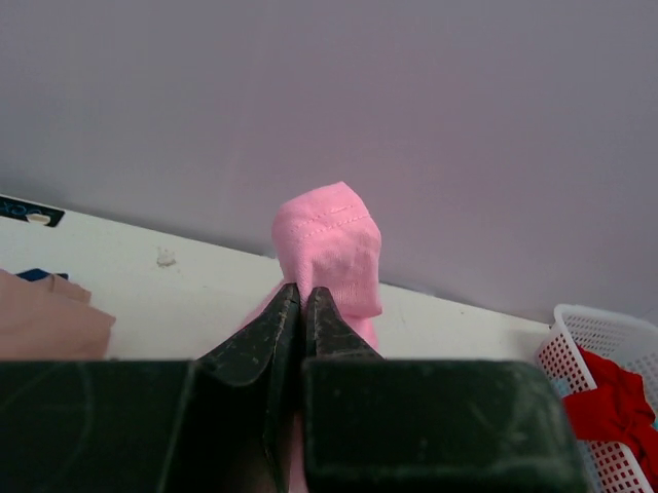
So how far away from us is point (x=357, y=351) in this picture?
85 mm

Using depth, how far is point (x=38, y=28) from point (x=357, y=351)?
496 mm

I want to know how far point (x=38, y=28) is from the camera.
402 mm

